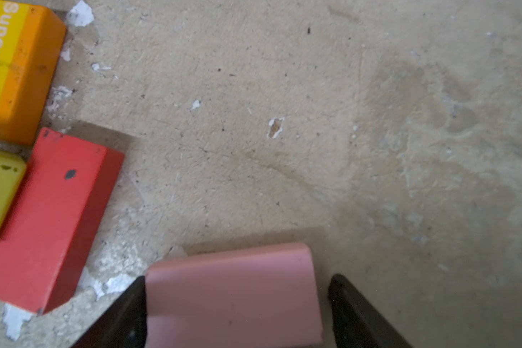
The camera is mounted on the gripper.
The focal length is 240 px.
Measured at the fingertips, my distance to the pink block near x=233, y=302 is 0.008 m.
